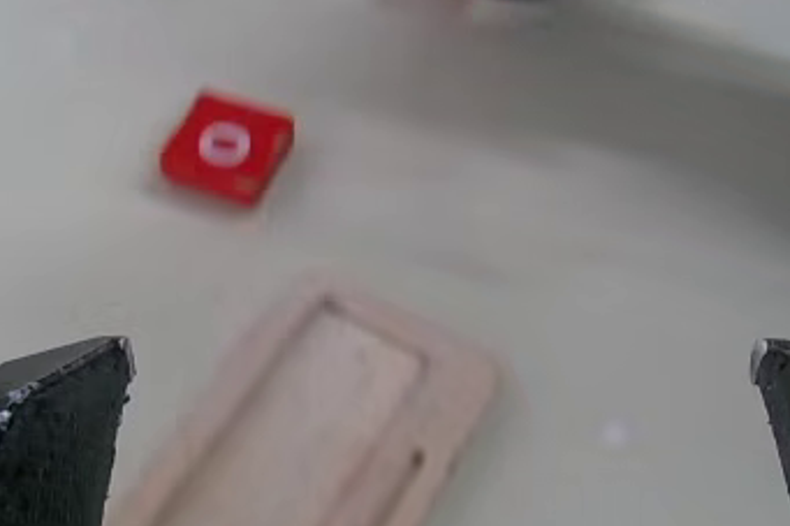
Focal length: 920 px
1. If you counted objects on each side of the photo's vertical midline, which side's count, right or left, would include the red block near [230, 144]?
left
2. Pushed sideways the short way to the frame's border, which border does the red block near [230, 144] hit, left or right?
left
